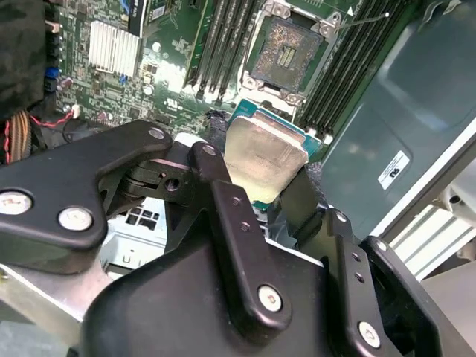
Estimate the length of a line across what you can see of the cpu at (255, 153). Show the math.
Real size ≈ 4.1 cm
Opposite edges: (226, 135), (294, 177)
Size in the image = √((294 - 226)² + (177 - 135)²) = 80 px
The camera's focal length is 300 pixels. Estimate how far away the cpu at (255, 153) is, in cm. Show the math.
Distance from the camera = focal length × real size / size in the image = 300 × 4.1 / 80 = 15.4 cm
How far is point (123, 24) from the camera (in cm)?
27.3
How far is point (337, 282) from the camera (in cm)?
8.1
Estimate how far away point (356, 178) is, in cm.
27.2
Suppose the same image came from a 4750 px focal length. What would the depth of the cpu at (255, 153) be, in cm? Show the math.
Distance from the camera = focal length × real size / size in the image = 4750 × 4.1 / 80 = 243.4 cm
